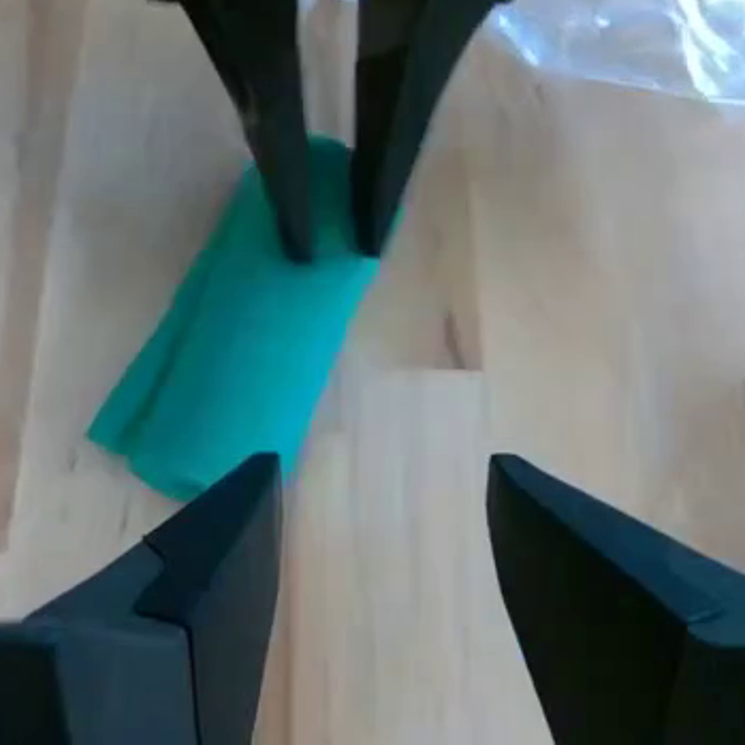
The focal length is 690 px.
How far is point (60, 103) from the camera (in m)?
0.218
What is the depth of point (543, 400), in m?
0.210
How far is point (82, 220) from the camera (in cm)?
20.6
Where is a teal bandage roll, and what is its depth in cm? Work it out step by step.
Location: (214, 395)
Edge pixels: (164, 491), (349, 189)
Span in the image = √((349 - 164)² + (491 - 189)²) = 354 px
True span ≈ 9.3 cm
Distance = focal length × true span / span in the image = 690 × 9.3 / 354 = 18.1 cm
